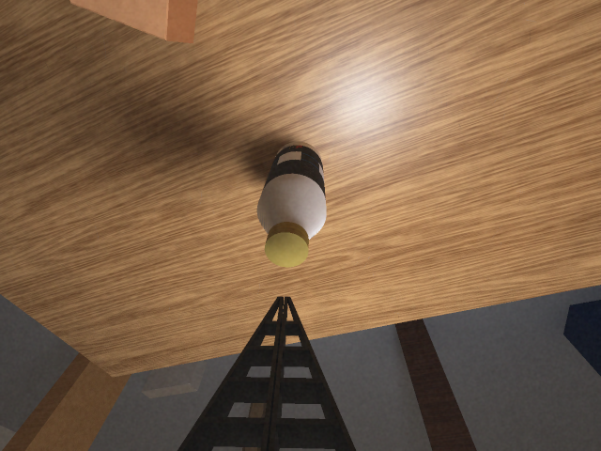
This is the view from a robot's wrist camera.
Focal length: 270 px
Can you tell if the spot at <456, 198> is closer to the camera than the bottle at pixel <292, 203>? no
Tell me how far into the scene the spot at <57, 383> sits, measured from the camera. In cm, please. ~115.3 cm
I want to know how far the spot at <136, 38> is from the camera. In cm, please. ~25.7 cm
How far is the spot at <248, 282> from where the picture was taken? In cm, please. ~42.7 cm
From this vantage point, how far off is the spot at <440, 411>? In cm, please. ~125.3 cm
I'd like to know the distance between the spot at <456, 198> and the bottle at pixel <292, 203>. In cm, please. ~24.4 cm
